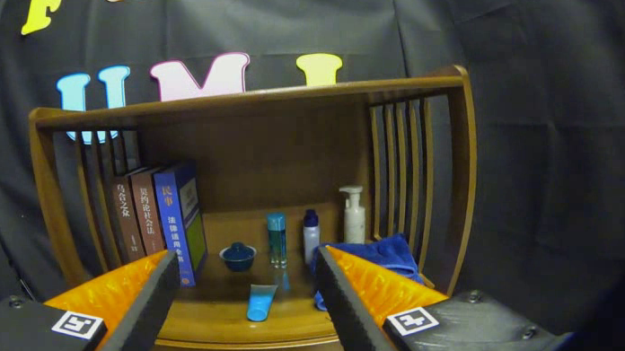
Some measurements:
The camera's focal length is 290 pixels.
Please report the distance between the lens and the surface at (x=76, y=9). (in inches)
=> 28.1 inches
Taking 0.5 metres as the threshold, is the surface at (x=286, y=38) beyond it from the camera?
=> yes
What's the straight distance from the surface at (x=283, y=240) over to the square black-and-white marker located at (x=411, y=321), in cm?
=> 52.9 centimetres
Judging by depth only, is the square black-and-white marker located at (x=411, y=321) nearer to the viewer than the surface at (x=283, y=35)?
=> yes
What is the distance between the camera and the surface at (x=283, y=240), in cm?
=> 58.7 centimetres
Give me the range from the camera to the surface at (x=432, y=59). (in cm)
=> 102.0 centimetres
